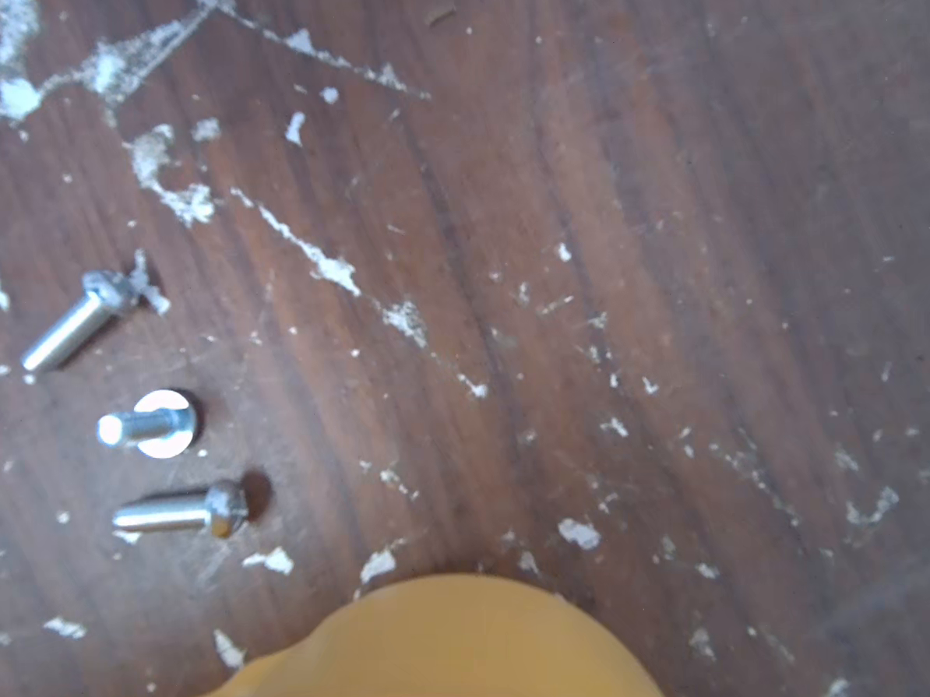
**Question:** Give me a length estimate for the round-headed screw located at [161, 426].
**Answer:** 1.6 cm

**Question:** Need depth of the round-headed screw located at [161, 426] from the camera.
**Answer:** 9.8 cm

